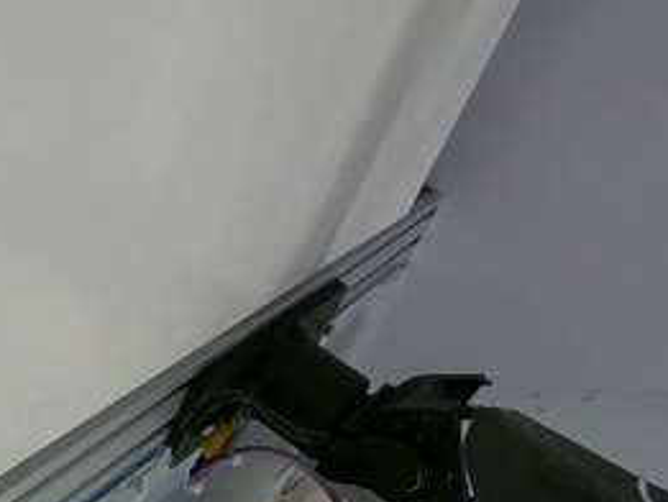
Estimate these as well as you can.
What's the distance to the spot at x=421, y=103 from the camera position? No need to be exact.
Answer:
65cm.
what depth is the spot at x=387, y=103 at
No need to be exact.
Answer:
58cm.
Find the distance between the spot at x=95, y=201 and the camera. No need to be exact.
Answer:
33cm.
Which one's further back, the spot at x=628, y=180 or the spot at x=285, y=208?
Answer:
The spot at x=628, y=180.
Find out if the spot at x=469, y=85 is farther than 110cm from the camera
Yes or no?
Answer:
No.
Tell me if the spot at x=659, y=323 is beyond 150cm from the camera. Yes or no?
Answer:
No.
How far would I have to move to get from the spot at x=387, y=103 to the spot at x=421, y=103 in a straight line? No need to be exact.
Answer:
7cm.
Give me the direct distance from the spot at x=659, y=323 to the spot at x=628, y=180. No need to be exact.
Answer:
12cm.
